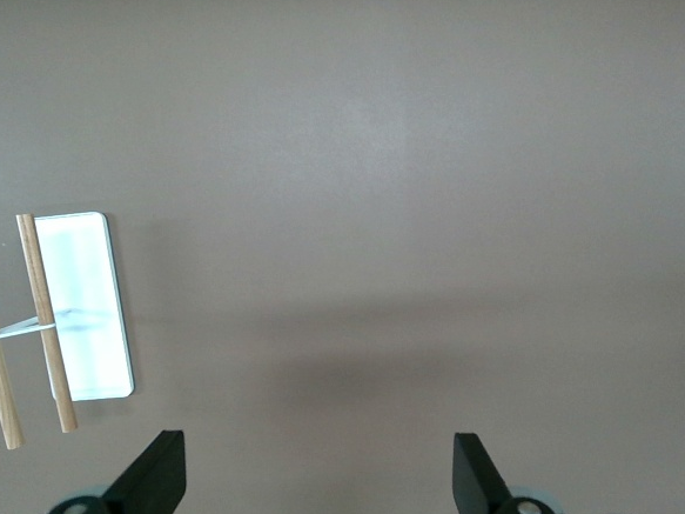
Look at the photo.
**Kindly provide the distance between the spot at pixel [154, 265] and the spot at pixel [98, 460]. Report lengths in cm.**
28.5

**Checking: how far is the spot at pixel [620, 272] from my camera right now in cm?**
54.7

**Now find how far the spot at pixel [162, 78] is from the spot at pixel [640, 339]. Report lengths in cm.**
66.6

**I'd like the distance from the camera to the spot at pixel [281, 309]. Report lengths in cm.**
57.4

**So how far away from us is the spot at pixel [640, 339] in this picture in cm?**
55.5

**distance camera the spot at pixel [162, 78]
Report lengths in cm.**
54.8

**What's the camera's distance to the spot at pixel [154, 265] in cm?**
57.6

